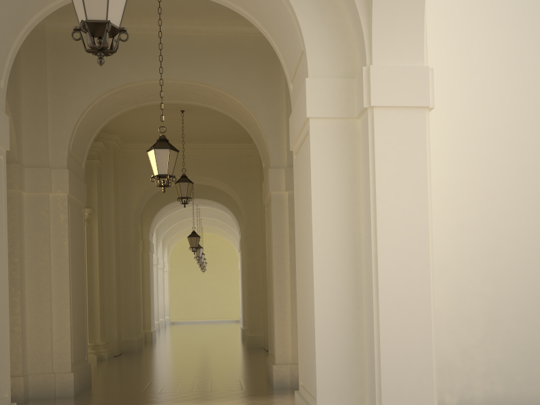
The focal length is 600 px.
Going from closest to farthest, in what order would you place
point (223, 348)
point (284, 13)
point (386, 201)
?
point (386, 201) < point (284, 13) < point (223, 348)

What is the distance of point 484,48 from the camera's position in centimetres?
848

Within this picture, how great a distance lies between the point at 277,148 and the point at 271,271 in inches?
89.5

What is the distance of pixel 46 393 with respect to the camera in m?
10.0

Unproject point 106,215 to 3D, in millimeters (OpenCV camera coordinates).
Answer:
(-4899, 405, 18143)

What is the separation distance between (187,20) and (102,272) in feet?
29.5

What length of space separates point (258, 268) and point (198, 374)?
6879 mm

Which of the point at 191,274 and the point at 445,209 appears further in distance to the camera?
the point at 191,274

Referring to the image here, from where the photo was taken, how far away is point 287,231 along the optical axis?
11.0 metres

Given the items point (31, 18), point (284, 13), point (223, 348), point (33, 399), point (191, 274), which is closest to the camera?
point (284, 13)

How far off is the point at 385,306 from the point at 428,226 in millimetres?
939

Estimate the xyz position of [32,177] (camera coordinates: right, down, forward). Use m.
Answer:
(-4.10, -0.42, 10.58)

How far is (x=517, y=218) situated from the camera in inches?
321

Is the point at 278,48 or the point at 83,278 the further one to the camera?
the point at 83,278

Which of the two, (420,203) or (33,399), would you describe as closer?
(420,203)

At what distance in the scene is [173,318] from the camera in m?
44.7

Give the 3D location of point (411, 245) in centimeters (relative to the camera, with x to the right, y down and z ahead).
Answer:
(145, 44, 611)

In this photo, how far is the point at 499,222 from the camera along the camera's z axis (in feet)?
26.6

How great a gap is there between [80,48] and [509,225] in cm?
787

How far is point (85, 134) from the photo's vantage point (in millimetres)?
11716

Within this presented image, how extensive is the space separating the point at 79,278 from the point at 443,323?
6867mm

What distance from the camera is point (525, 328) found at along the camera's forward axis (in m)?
7.92

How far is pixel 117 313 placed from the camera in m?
17.9
